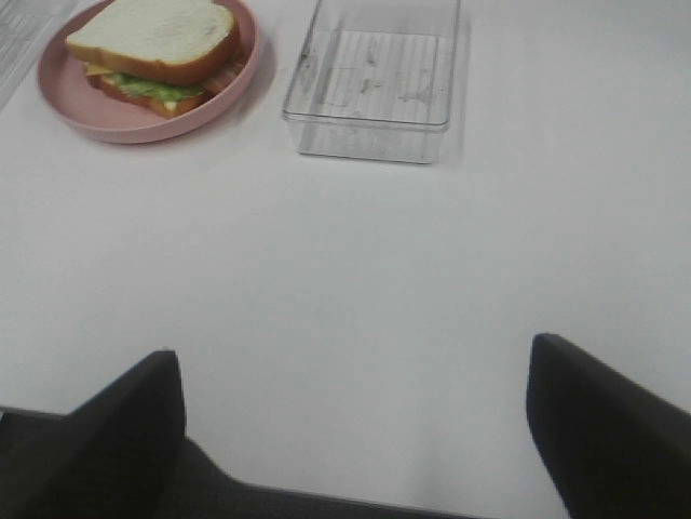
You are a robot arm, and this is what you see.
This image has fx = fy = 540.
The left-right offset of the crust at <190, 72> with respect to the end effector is 123 mm left.
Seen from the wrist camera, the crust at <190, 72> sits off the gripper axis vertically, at 40 mm up.
